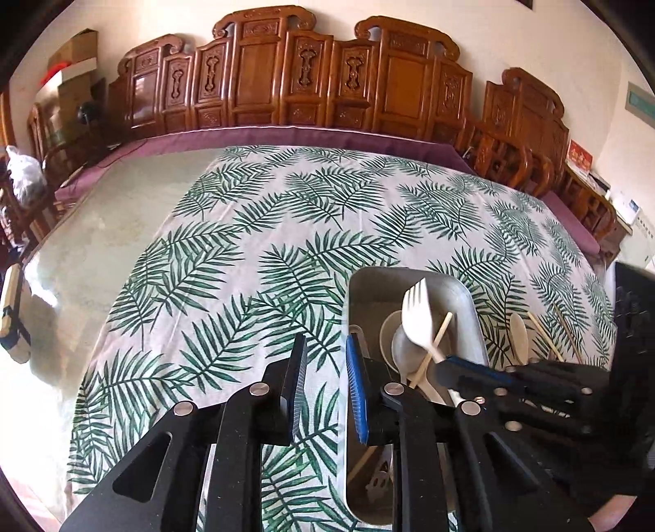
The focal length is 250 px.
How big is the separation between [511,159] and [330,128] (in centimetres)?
79.8

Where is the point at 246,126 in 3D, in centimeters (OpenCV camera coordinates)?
(-39.2, -74.1, 101.8)

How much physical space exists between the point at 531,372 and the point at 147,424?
30.5cm

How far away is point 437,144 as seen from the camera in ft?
3.331

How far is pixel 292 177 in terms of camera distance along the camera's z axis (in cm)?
43.2

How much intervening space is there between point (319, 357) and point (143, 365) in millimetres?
180

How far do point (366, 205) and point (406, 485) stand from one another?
38.7 centimetres

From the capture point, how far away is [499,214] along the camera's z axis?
1.445ft

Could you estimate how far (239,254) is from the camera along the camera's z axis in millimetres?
297

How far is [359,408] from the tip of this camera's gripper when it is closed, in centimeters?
5.9

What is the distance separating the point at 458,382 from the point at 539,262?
15.84 inches

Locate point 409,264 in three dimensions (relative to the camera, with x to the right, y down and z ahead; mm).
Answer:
(104, -18, 309)

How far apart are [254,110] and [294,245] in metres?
1.064

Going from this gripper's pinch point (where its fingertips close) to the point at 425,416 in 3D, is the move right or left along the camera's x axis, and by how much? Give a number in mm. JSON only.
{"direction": "right", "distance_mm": 30}

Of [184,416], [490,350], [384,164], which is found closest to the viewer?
[184,416]

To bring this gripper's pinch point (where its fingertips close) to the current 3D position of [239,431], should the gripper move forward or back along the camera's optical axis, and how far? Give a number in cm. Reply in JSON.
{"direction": "back", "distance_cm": 7.1}

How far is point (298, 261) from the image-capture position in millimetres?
295

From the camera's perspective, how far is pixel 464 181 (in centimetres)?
51.5

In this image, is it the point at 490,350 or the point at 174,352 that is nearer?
the point at 174,352

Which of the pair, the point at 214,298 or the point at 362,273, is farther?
the point at 214,298

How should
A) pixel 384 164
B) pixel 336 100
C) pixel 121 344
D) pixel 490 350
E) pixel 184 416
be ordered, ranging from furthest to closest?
pixel 336 100 > pixel 384 164 > pixel 490 350 > pixel 121 344 > pixel 184 416

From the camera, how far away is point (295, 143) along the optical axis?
2.740 feet

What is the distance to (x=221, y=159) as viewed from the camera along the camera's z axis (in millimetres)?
479

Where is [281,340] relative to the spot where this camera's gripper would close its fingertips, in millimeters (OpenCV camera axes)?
(-43, 24, 98)

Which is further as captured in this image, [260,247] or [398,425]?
[260,247]

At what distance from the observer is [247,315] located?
243mm

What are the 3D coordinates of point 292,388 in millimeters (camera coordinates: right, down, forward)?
(-12, 38, 82)
